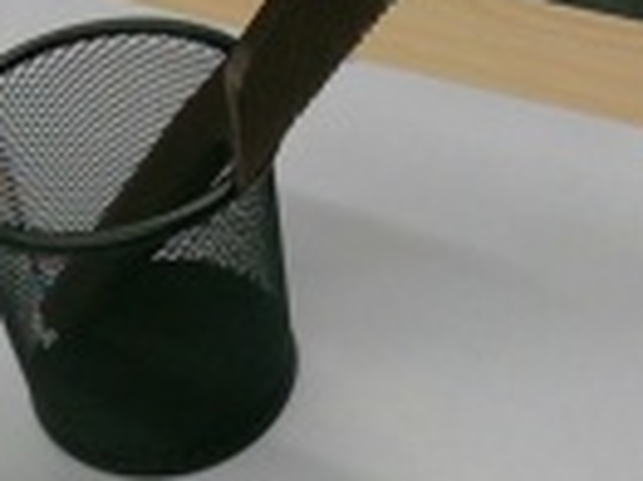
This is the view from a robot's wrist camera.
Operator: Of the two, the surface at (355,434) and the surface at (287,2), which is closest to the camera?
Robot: surface at (287,2)
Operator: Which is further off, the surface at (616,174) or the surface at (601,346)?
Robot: surface at (616,174)
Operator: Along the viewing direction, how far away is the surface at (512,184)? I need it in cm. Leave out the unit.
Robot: 38.1
